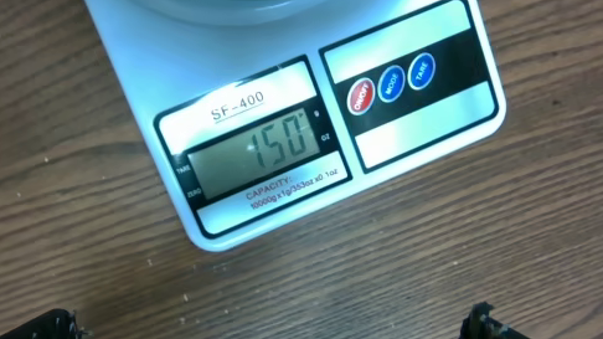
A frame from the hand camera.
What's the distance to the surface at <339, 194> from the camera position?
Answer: 17.8 cm.
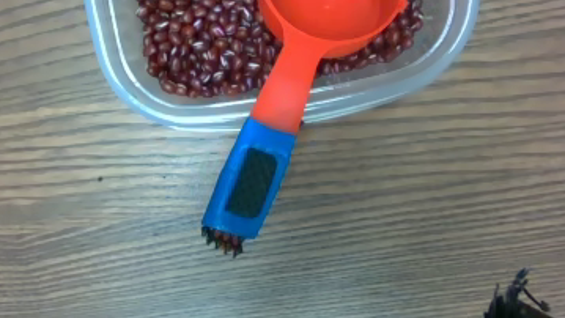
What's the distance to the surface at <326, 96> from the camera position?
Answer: 21.9 cm.
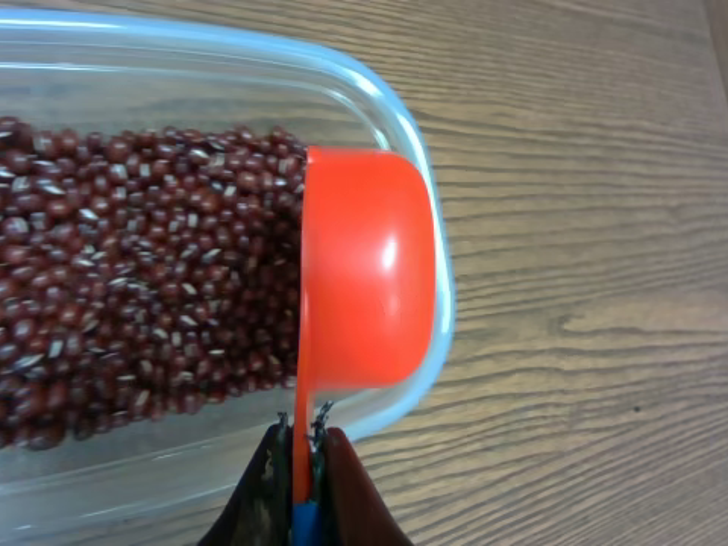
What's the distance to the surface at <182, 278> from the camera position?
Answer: 16.0 cm.
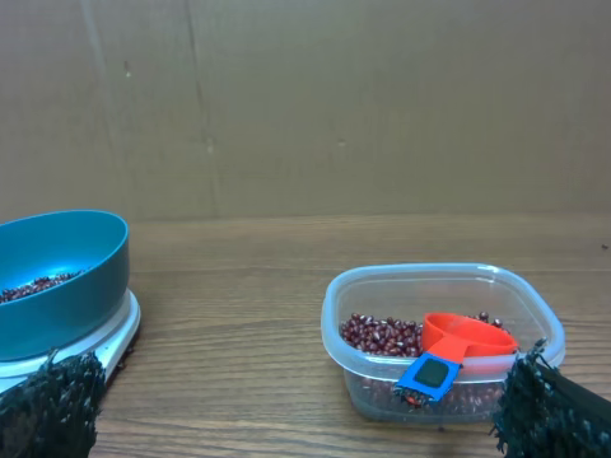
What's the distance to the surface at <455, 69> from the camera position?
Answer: 53.8 cm.
